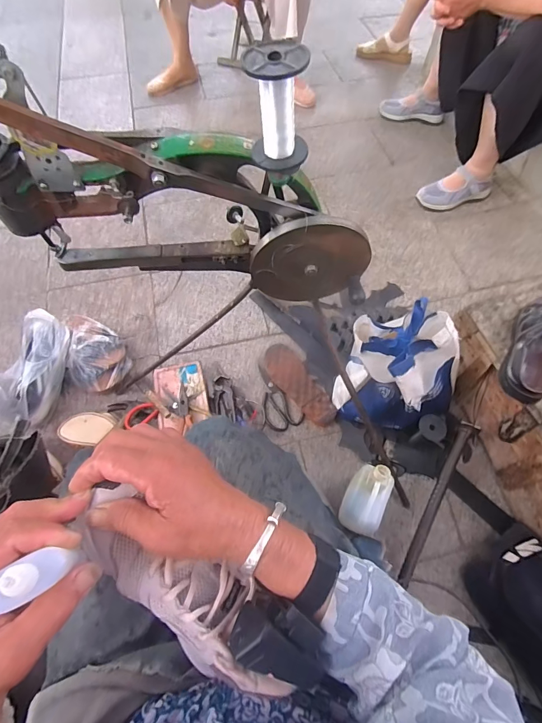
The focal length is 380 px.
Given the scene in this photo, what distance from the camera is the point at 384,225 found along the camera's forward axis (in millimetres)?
1179

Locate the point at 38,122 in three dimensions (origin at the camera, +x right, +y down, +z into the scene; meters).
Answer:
(-0.205, -0.210, 0.331)

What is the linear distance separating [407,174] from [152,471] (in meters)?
1.39

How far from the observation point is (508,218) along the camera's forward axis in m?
1.17

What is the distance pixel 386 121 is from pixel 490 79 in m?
0.61

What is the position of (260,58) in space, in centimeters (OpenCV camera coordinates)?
(-0.9, -25.4, 31.5)

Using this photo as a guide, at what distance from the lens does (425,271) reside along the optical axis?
1.08 meters

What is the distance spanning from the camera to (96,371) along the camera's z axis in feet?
3.10

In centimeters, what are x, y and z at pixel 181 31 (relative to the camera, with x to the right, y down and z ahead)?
(-32.8, -120.9, 138.3)

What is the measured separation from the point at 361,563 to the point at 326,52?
2.06 meters

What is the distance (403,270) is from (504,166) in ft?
2.03

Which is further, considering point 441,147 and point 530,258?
point 441,147

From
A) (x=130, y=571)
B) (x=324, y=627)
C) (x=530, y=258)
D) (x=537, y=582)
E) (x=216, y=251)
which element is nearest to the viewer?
(x=324, y=627)

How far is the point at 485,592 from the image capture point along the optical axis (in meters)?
0.69

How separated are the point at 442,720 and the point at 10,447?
72.4cm

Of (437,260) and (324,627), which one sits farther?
(437,260)

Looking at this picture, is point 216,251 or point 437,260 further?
point 437,260

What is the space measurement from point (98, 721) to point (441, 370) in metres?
0.67

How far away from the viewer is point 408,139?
54.98 inches

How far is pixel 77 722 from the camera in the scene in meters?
0.34

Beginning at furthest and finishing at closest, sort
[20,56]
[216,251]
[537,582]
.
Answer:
[20,56], [537,582], [216,251]

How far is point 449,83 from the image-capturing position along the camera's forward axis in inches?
48.96

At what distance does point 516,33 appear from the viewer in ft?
2.63
